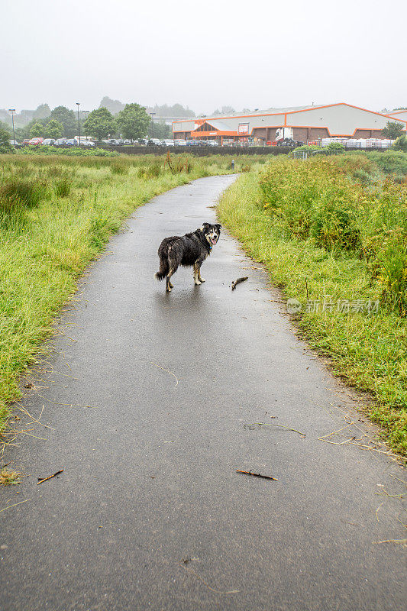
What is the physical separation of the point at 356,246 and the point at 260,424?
6.14 m

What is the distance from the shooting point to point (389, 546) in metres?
2.42

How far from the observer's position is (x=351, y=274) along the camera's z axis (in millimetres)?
7332

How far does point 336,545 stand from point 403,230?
516 centimetres

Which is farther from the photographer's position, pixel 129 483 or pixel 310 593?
pixel 129 483

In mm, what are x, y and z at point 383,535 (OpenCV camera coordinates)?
(985, 1259, 2492)

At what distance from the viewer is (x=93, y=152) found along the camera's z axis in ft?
203

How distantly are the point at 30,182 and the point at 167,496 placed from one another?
472 inches

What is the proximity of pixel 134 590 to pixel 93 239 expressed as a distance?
8743mm

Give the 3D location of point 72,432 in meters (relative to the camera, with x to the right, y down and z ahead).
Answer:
(-0.98, 0.95, 3.40)

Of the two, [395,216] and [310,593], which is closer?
[310,593]

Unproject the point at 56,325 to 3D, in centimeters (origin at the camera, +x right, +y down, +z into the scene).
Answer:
(-180, 25, 557)

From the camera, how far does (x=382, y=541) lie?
245 cm

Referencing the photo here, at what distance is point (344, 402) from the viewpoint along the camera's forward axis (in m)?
3.94

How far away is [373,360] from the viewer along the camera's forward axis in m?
4.44

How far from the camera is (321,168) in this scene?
14.9 meters

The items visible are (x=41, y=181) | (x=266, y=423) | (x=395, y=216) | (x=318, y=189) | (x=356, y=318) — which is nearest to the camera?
(x=266, y=423)

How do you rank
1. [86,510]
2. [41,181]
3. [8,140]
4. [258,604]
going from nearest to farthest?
[258,604] < [86,510] < [41,181] < [8,140]

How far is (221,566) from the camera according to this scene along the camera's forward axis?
2.27m

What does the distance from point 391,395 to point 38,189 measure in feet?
36.5

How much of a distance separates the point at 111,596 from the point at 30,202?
11.1 m

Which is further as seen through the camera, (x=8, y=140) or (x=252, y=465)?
(x=8, y=140)

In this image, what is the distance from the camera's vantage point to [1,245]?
7797 millimetres
